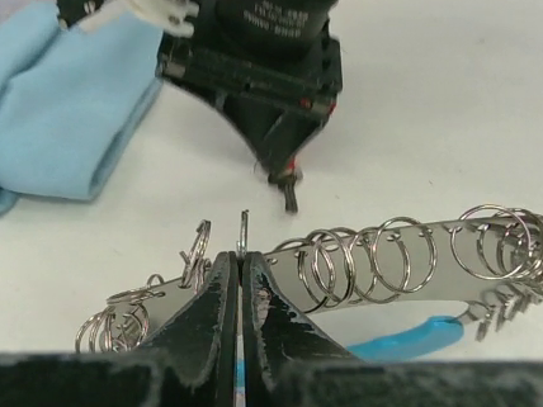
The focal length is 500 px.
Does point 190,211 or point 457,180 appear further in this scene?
point 190,211

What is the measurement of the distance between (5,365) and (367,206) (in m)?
0.29

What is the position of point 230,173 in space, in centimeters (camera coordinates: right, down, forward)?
(-3.0, -2.2, 36.1)

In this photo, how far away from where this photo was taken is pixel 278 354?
76 mm

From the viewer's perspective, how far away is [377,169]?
336 mm

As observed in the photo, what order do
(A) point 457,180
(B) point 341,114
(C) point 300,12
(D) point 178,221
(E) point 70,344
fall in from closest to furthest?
(C) point 300,12 → (E) point 70,344 → (A) point 457,180 → (D) point 178,221 → (B) point 341,114

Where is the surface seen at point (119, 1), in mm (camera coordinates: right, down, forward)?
(-73, -97, 234)

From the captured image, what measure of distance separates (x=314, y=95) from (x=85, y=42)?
0.950ft

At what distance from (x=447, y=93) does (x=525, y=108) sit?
0.05 meters

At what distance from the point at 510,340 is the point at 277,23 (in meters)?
0.19

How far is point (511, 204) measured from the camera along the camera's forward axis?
0.975 feet

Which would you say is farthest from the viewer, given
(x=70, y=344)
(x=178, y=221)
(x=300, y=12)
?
(x=178, y=221)

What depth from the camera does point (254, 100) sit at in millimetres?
263

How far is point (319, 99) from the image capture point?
10.29 inches

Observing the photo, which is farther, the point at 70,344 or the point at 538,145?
the point at 538,145

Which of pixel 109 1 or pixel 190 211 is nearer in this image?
pixel 109 1

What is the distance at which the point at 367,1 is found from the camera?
18.70 inches

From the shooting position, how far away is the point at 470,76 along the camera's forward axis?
37.6 centimetres

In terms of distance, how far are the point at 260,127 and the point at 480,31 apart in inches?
9.05

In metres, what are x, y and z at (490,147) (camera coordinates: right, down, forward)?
(0.142, -0.037, 0.328)

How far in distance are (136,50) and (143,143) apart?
4.54 inches

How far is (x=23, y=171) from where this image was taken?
0.36 metres

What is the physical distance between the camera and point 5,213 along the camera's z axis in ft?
1.25
